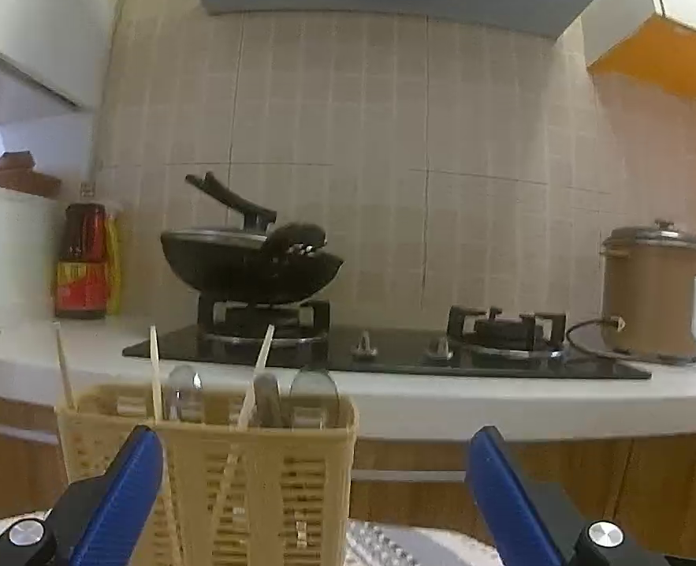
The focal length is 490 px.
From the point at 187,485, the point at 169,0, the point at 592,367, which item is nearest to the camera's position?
the point at 187,485

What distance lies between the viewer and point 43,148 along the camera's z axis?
1020mm

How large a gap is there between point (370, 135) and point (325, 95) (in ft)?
0.461

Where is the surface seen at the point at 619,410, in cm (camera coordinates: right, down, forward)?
(31.6, 14.1, 48.5)

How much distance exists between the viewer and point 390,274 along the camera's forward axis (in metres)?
1.078

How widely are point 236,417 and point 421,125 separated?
3.001 ft

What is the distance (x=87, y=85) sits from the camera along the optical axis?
976mm

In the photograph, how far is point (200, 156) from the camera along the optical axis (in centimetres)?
106.4

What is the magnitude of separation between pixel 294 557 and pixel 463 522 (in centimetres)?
31.6

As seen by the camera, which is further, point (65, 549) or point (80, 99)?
point (80, 99)

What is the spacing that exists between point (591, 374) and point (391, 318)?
21.27 inches

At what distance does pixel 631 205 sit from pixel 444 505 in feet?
3.153

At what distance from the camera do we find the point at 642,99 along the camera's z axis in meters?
1.077

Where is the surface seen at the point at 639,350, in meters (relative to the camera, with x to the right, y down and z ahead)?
(0.550, 0.117, 0.788)

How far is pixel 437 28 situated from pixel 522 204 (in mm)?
475

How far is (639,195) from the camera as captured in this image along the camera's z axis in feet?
3.548

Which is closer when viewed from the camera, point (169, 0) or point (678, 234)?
point (678, 234)

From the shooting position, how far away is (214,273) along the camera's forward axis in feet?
2.301

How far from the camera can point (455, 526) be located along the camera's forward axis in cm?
50.3

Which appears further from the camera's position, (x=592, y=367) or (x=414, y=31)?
(x=414, y=31)

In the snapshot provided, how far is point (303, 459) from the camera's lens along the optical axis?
0.825ft

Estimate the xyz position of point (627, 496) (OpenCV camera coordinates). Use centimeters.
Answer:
(36.8, 26.7, 51.0)

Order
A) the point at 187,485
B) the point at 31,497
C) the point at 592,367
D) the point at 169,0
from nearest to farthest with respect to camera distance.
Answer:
the point at 187,485 < the point at 31,497 < the point at 592,367 < the point at 169,0
